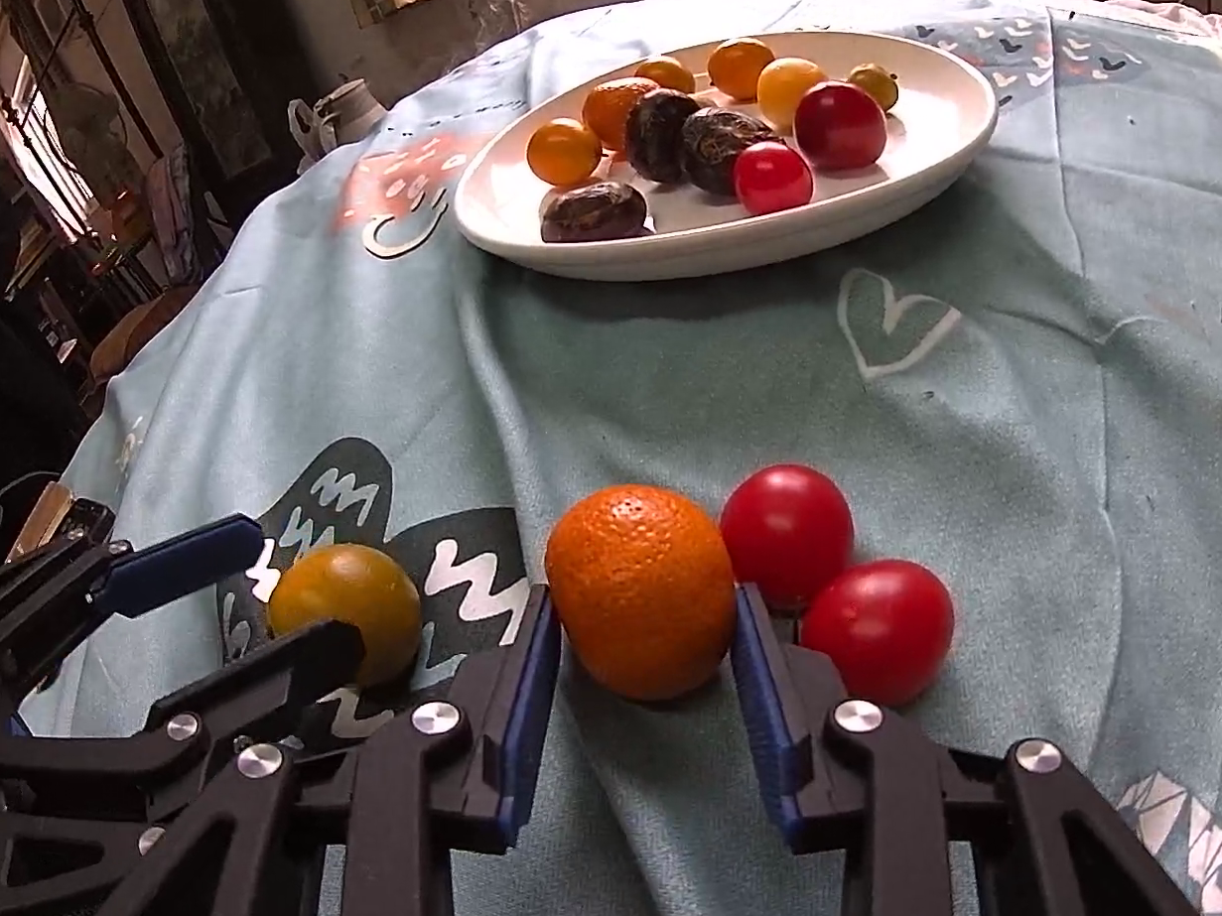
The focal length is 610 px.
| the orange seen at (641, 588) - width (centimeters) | 3.4 |
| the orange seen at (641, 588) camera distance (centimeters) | 10.5 |
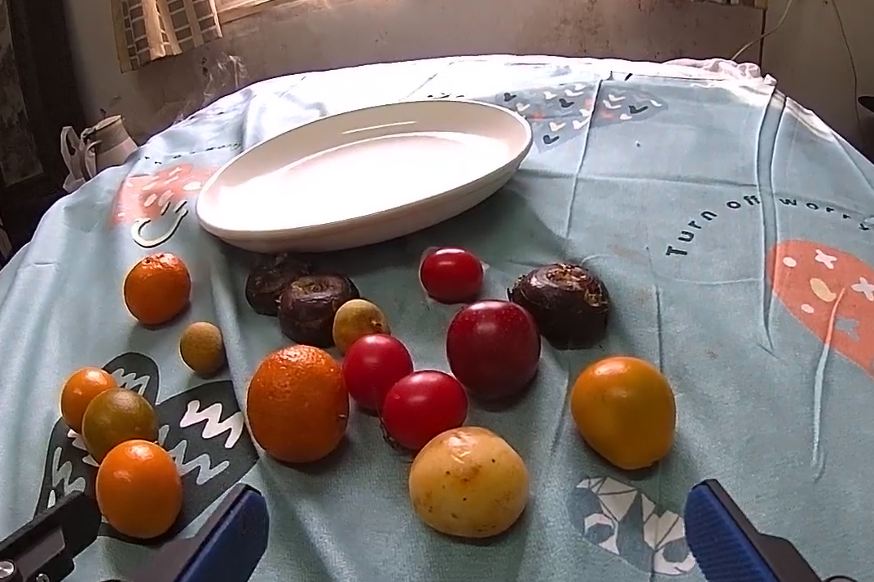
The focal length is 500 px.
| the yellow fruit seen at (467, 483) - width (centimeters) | 3.8 |
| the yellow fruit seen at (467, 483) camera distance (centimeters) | 14.5 |
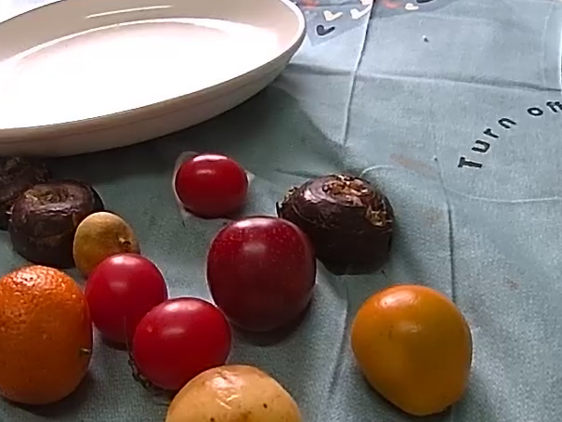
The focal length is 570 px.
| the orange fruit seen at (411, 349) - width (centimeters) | 3.6 |
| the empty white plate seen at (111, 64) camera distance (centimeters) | 36.8 |
